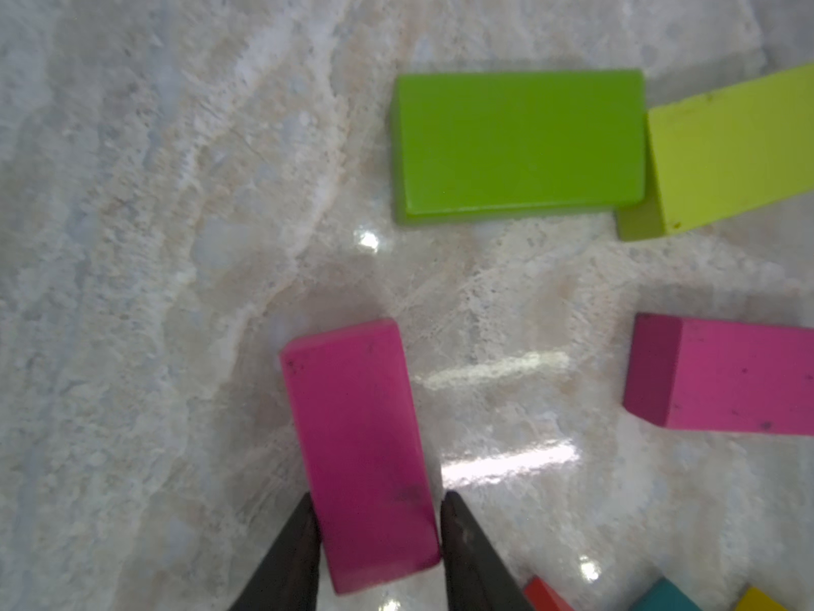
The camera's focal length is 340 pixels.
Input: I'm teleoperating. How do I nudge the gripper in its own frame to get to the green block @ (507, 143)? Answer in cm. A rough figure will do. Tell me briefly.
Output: Go 3 cm right, 8 cm up and 2 cm forward.
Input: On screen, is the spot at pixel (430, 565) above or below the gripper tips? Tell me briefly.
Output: The spot at pixel (430, 565) appears below the gripper tips in the photo.
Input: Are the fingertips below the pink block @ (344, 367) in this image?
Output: Yes.
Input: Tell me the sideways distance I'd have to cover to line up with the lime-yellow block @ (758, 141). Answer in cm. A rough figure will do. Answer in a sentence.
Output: The TCP must translate sideways to align with the lime-yellow block @ (758, 141), by 9 cm right.
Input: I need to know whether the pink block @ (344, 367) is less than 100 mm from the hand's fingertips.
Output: Yes
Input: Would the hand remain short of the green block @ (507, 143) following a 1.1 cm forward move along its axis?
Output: Yes
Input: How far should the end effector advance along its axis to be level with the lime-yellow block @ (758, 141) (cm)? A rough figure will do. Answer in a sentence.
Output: Counting only the direction the gripper points, the lime-yellow block @ (758, 141) is ahead of the jaw tips by 3 cm.
